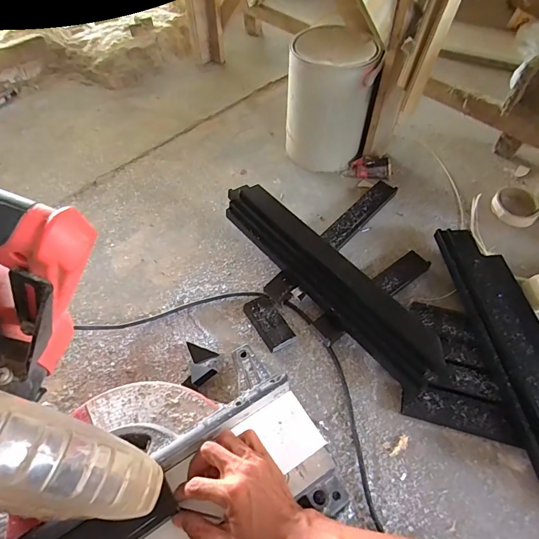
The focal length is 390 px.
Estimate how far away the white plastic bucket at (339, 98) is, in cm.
80.8
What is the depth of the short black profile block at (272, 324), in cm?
65.4
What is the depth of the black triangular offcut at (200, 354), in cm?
61.3
